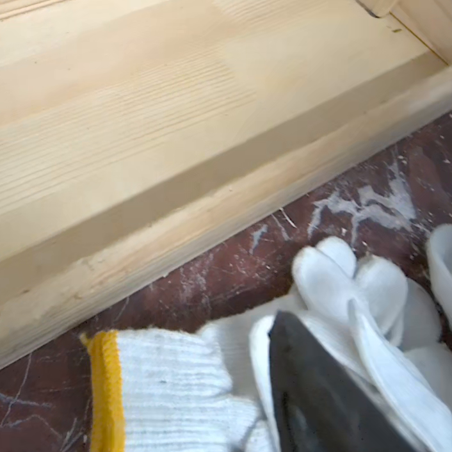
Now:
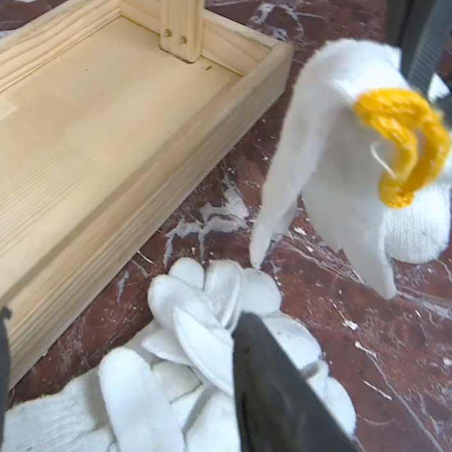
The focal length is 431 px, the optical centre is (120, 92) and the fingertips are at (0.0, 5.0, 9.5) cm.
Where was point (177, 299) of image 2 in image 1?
[332, 284]
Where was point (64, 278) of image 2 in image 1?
[225, 216]
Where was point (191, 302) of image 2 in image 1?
[351, 295]
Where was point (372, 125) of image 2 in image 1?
out of view
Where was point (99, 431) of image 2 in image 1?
[243, 399]
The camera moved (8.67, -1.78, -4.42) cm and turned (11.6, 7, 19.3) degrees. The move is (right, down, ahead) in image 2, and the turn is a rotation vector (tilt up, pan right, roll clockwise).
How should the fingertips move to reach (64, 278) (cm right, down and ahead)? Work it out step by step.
Same point in image 1: (225, 216)
Lens distortion: small
With the camera's turn undone = (225, 216) rotated by (-11.6, -7, -19.3) degrees = (228, 275)
Shift in x = 228 − 64 = 164 px
Pixels from centre = 228 − 120 = 108 px
Depth = (focal length × move right − pixels from centre × move ahead) / shift = (431 × 8.67 − 108 × (-4.42)) / 164 = (3736.77 − (-477.36)) / 164 = 4214.13 / 164 = 25.7 cm
Right of the camera ≈ -3.3 cm
Down from the camera ≈ 10.4 cm
From the fingertips = (right, down, depth) − fingertips = (-3.3, 10.4, 25.7) − (0.0, 5.0, 9.5) = (-3.3, 5.4, 16.2) cm
Between the fingers? no
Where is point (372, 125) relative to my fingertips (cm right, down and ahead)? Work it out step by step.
Same point in image 1: out of view, so can't triangulate
Depth ≈ 12.5 cm
Right of the camera = (x − centre x) × depth / focal length = (372 − 120) × 12.5 / 431 = 7.3 cm
Down from the camera = (y − centre y) × depth / focal length = (125 − 92) × 12.5 / 431 = 1.0 cm
From the fingertips = (right, down, depth) − fingertips = (7.3, 1.0, 12.5) − (0.0, 5.0, 9.5) = (7.3, -4.0, 3.0) cm
Between the fingers? no
